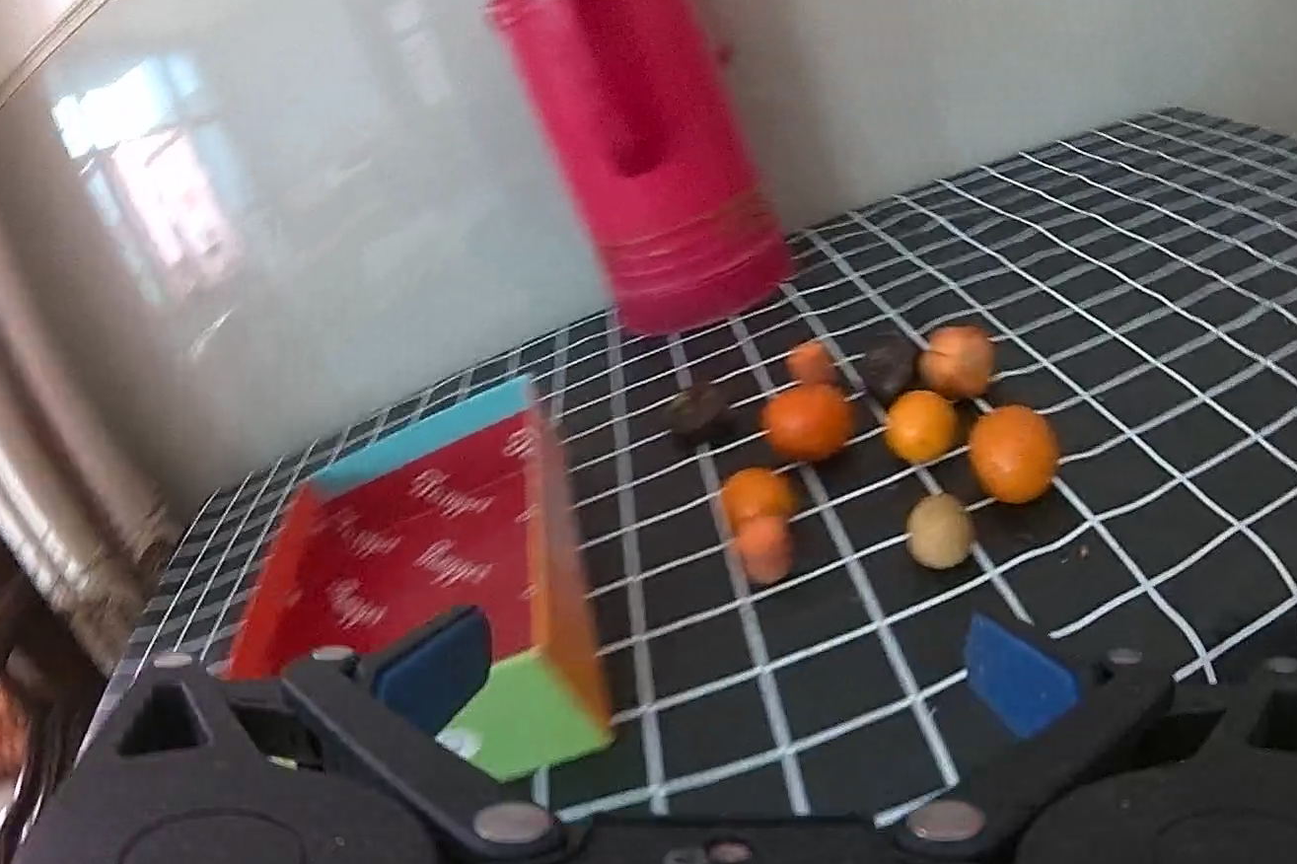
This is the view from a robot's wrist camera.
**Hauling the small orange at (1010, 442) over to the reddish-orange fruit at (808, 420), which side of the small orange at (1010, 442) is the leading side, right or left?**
Left

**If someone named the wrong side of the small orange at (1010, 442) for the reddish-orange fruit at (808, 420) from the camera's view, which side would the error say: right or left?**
Right

